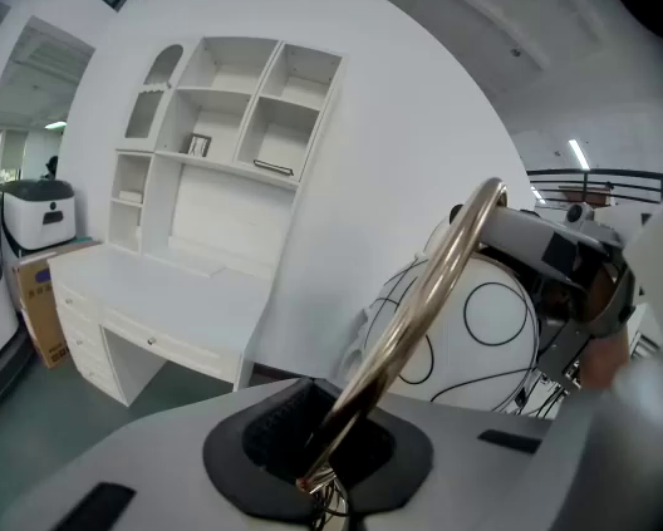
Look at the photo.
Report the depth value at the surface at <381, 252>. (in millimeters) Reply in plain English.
The surface at <381, 252> is at a depth of 1073mm.
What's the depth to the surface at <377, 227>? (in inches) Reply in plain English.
The surface at <377, 227> sits 40.8in from the camera.
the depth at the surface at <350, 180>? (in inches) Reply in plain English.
From the lens, the surface at <350, 180> is about 37.7in away.
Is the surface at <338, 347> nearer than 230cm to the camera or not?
Yes
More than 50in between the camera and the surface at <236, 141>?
No
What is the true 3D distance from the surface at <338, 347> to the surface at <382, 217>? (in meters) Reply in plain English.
Going straight from the surface at <338, 347> to the surface at <382, 217> covers 0.851m.
